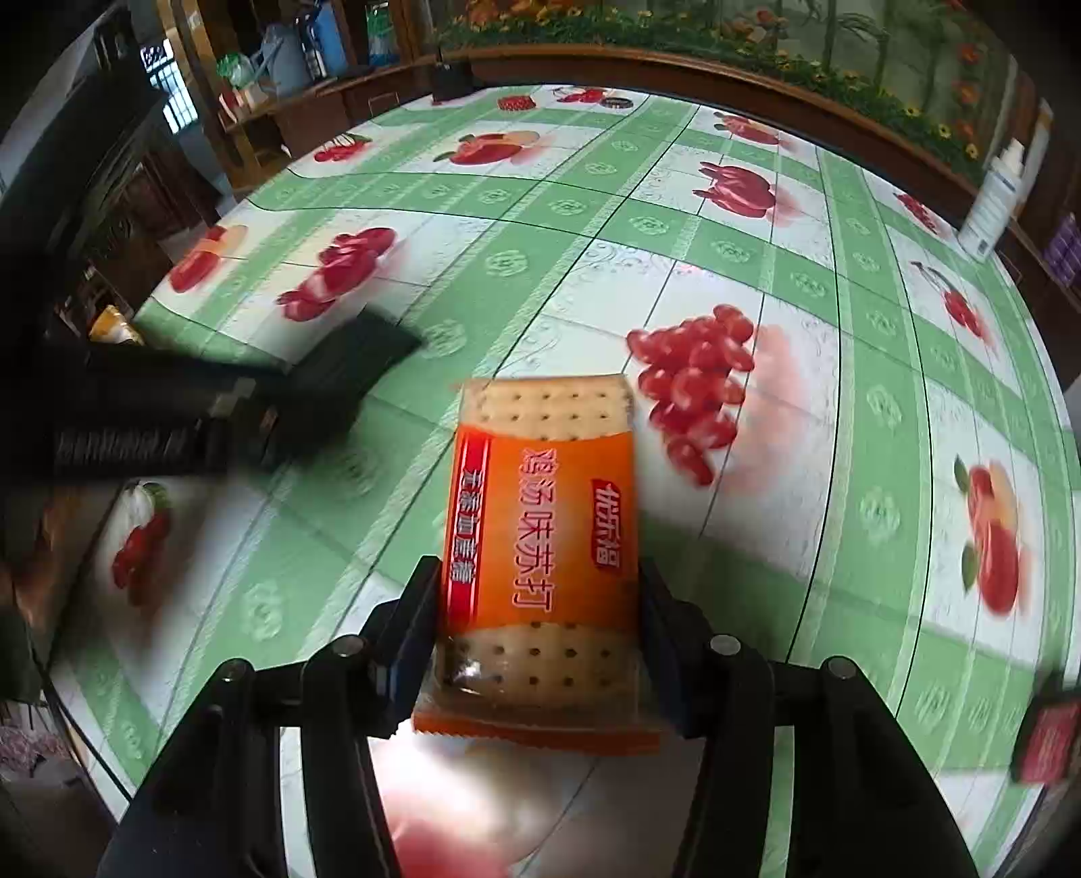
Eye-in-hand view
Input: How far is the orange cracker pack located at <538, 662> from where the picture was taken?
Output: About 9.3 cm.
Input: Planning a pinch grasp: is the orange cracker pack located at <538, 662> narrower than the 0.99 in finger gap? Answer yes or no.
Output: No.
